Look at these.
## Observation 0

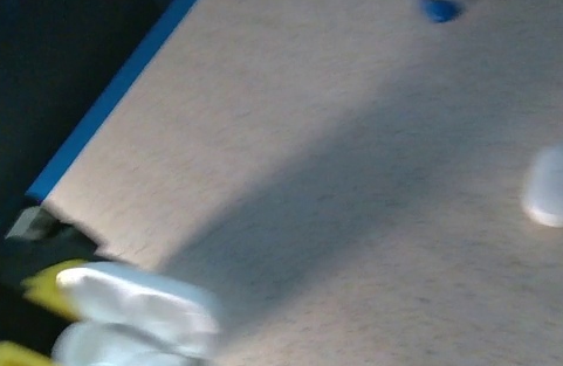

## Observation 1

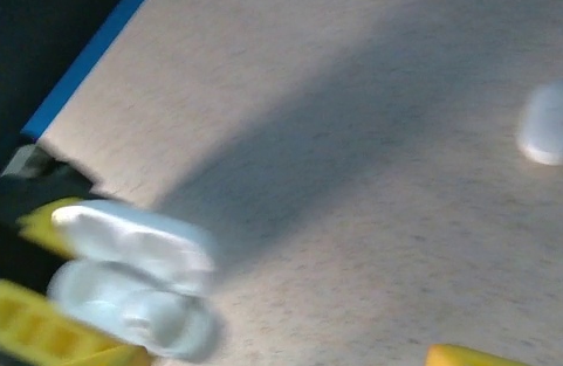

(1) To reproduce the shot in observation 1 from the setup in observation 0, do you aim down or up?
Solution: Down.
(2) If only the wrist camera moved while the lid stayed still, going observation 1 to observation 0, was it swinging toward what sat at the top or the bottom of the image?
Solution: The top.
